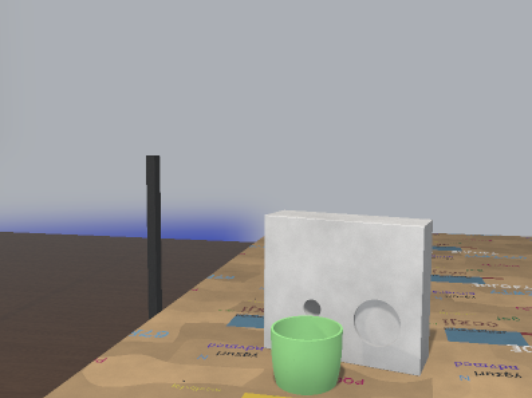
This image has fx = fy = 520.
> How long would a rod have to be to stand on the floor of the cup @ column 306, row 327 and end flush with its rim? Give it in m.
0.045
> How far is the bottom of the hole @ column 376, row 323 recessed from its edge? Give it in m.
0.005
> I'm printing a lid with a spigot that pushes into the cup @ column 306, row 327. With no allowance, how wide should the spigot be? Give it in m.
0.058
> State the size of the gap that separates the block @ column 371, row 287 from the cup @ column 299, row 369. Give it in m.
0.018
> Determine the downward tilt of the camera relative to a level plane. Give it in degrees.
6
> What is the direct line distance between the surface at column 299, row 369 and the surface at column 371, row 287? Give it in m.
0.102
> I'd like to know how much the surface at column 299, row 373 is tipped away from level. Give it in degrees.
84
